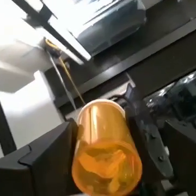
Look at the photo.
> In 3D, how far are the fingertips from the translucent orange cylindrical bottle at column 103, row 150, in m? Format: JSON
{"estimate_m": 0.018}
